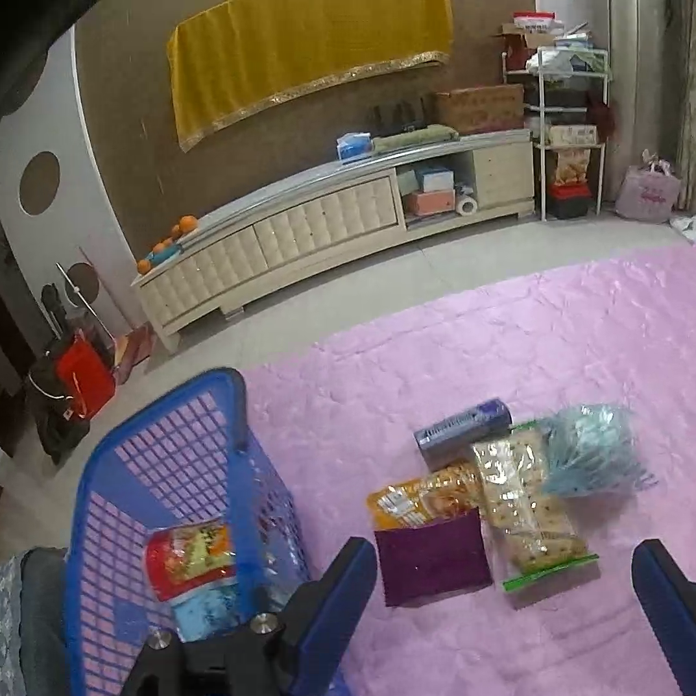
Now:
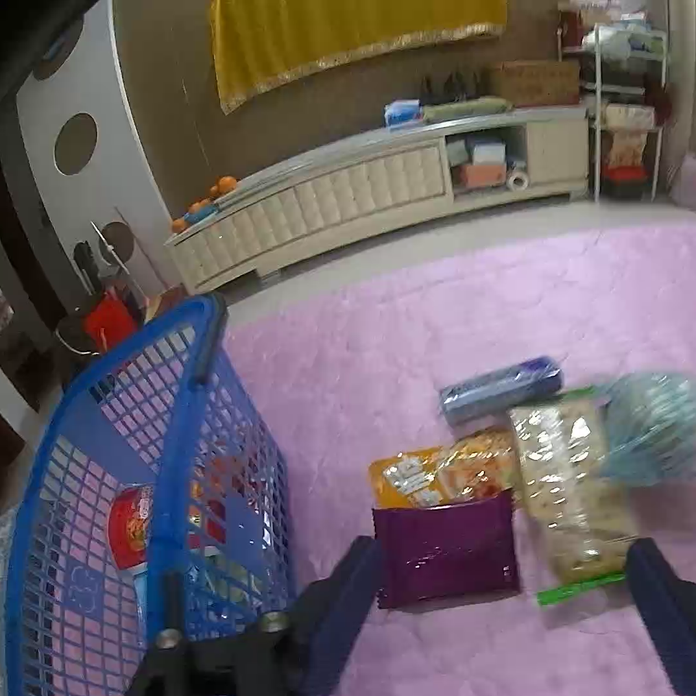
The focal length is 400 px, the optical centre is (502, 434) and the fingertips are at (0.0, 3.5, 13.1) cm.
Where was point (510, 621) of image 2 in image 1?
[486, 605]
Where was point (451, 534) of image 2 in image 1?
[435, 544]
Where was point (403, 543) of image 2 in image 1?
[398, 554]
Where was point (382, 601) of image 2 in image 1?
[388, 601]
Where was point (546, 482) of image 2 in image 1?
[503, 499]
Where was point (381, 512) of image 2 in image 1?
[380, 533]
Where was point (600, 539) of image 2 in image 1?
[548, 539]
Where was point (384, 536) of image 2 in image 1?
[384, 550]
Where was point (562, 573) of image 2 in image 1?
[521, 566]
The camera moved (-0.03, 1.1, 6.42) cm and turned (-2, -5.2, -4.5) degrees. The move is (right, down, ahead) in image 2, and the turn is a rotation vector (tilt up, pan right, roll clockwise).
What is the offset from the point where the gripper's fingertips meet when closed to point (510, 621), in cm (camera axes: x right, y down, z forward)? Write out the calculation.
Match in image 1: (486, 605)
Lens distortion: significant, but it mostly cancels in the depth
Without the rotation = (486, 605) rotated by (2, 5.2, 4.5) degrees = (510, 588)
Shift in y = 588 - 621 = -33 px
Pixels from centre = 588 - 434 = 154 px
Depth = (focal length · move down - pixels from centre · move ahead) / shift = (400 · 1.1 - 154 · 6.42) / (-33) = (440 - 988.68) / (-33) = -548.68 / (-33) = 16.6 cm
Right of the camera ≈ 0.4 cm
Down from the camera ≈ 8.4 cm
Offset = (right, down, depth) - fingertips = (0.4, 8.4, 16.6) - (0.0, 3.5, 13.1) = (0.4, 4.9, 3.5) cm
If I closed now, would that point be between the fingertips? no
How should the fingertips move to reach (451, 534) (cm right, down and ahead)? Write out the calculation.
Match in image 1: (435, 544)
Lens distortion: too large to triangulate
Depth ≈ 18.4 cm
Right of the camera = (x - centre x) · depth / focal length = (451 - 502) · 18.4 / 400 = -2.3 cm
Down from the camera = (y - centre y) · depth / focal length = (534 - 434) · 18.4 / 400 = 4.6 cm
Offset = (right, down, depth) - fingertips = (-2.3, 4.6, 18.4) - (0.0, 3.5, 13.1) = (-2.3, 1.1, 5.3) cm
If I closed now, would that point be between the fingertips? no
